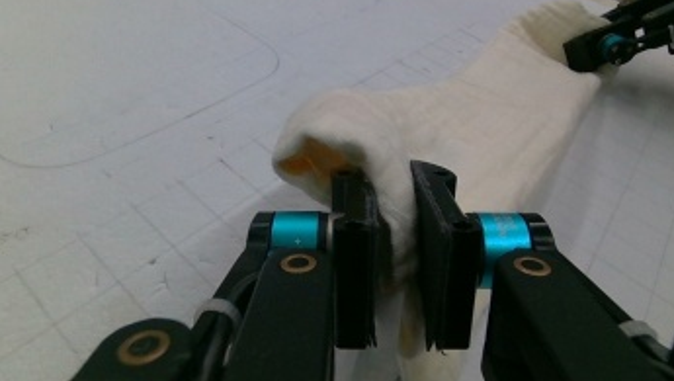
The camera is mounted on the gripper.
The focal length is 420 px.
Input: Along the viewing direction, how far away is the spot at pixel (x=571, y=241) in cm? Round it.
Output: 18 cm
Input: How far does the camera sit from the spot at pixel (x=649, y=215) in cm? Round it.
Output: 20 cm
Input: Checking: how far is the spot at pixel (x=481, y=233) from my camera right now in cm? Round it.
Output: 8 cm
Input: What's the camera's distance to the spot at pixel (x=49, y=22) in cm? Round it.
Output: 24 cm
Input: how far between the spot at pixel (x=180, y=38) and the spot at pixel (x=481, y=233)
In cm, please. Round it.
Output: 22 cm
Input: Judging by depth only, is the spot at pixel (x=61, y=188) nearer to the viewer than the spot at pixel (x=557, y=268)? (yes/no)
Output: no
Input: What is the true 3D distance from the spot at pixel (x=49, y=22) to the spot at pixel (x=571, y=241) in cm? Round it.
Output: 29 cm
